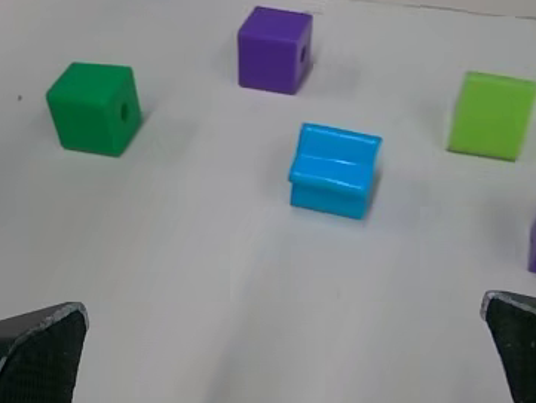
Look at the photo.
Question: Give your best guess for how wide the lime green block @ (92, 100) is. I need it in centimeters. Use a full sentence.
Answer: The true width of the lime green block @ (92, 100) is 4.1 cm.

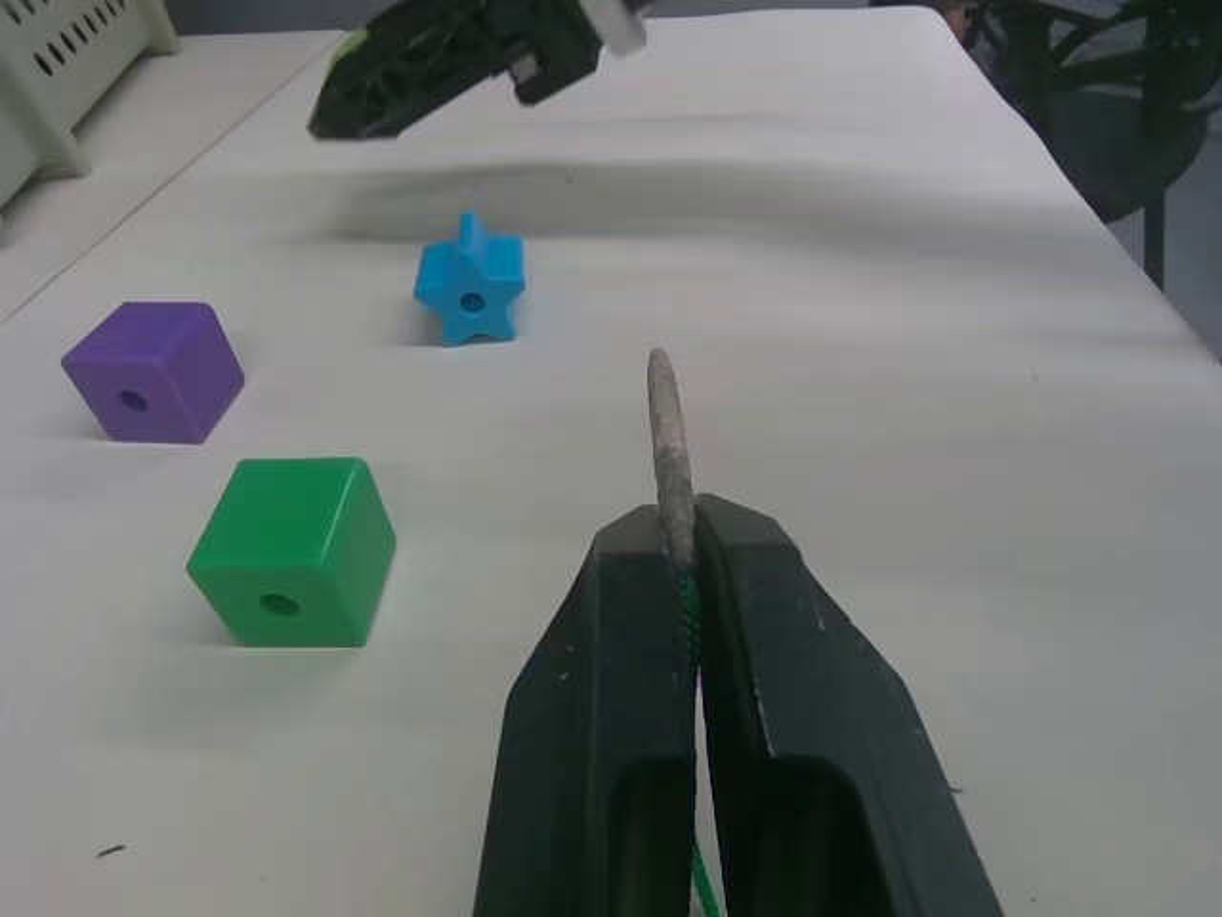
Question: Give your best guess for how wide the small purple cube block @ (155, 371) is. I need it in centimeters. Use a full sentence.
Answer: The true width of the small purple cube block @ (155, 371) is 4.0 cm.

